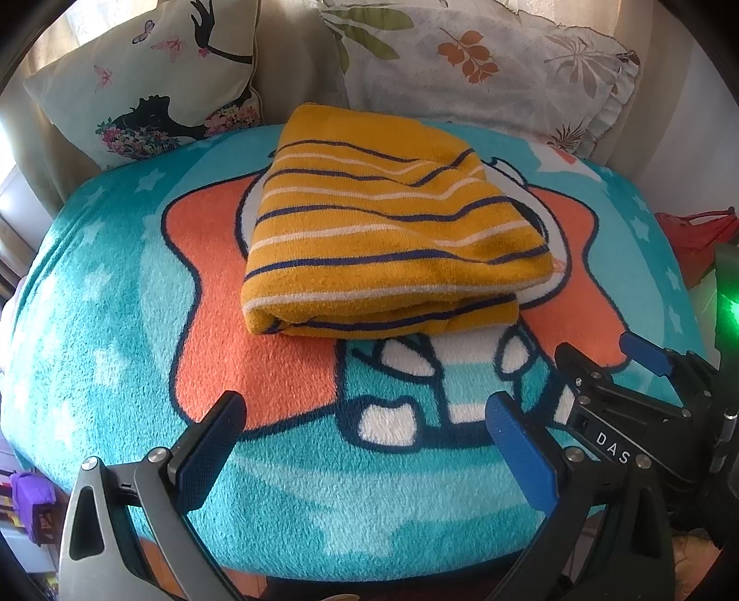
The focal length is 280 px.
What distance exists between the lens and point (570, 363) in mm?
137

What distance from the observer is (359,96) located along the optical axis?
317mm

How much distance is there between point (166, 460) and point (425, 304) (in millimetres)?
162

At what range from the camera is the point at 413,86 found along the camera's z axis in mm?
284

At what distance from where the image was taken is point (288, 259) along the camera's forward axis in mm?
160

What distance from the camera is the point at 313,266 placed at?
15.8 cm

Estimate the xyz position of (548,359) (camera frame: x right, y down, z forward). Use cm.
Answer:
(15.0, 4.1, 19.7)

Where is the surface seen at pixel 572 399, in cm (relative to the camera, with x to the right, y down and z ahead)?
(17.1, 7.4, 18.2)

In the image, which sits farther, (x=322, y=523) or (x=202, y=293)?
(x=202, y=293)

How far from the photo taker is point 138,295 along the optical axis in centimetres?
20.8

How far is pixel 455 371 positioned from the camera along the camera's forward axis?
0.629 feet

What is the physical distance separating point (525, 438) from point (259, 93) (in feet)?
1.62

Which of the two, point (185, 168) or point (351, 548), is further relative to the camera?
point (185, 168)

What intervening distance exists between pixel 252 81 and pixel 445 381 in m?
0.46

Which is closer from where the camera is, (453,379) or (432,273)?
(432,273)

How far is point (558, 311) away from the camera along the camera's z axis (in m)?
0.22

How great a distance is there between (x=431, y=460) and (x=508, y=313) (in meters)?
0.12

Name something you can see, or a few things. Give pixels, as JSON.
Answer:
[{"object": "cream pillow", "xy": [153, 83]}, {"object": "plush teal blanket", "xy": [106, 296]}]
